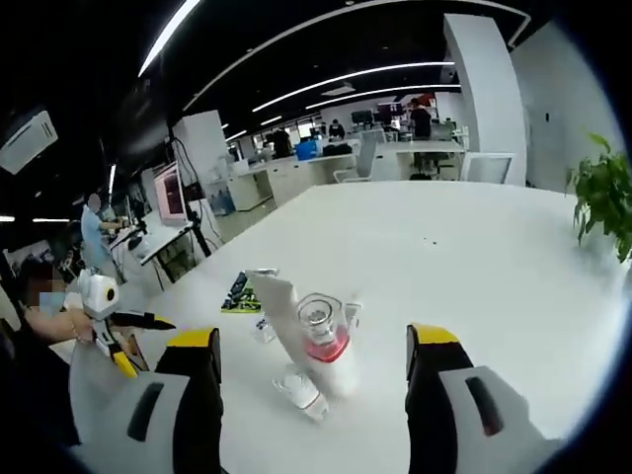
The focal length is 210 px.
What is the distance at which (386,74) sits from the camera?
3.846 meters

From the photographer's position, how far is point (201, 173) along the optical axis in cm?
383.4

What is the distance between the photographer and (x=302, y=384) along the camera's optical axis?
0.146 metres

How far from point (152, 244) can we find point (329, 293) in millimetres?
702

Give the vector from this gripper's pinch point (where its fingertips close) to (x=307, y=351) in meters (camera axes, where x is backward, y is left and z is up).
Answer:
(-0.045, 0.016, -0.049)

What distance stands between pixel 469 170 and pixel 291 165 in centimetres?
232.7

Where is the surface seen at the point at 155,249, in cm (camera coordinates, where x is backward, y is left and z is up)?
(-58.7, 55.8, -4.1)

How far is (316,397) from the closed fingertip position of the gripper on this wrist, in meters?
0.105

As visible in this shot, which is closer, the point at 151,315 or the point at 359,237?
the point at 151,315

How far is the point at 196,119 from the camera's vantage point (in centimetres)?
351.7

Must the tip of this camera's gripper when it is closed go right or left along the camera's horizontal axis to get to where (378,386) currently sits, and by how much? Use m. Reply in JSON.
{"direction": "right", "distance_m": 0.077}

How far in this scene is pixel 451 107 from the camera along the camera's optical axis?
3736 millimetres

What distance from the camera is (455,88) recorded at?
345.7 cm

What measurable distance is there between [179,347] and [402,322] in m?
0.324

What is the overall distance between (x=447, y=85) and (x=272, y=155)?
195.92 inches

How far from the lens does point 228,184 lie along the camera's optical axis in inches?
145.19

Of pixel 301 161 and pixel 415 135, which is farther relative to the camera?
pixel 415 135

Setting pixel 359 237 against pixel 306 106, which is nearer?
pixel 359 237

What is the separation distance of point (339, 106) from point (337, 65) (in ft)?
5.410

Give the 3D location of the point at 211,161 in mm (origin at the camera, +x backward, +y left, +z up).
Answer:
(-3912, 2180, 1642)

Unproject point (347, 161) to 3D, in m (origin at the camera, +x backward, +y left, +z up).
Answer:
(-2.619, -0.450, 1.011)

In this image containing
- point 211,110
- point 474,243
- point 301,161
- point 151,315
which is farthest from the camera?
point 211,110

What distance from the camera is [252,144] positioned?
16.572 feet

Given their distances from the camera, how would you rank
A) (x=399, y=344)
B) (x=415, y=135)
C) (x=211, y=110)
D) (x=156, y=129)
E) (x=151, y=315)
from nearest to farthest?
(x=399, y=344) → (x=151, y=315) → (x=156, y=129) → (x=415, y=135) → (x=211, y=110)

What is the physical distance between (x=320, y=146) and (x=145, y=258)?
2.792 metres

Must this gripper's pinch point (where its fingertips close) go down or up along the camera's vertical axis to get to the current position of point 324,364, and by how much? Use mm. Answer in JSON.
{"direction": "down", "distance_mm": 60}

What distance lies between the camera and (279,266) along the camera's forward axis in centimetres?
55.1
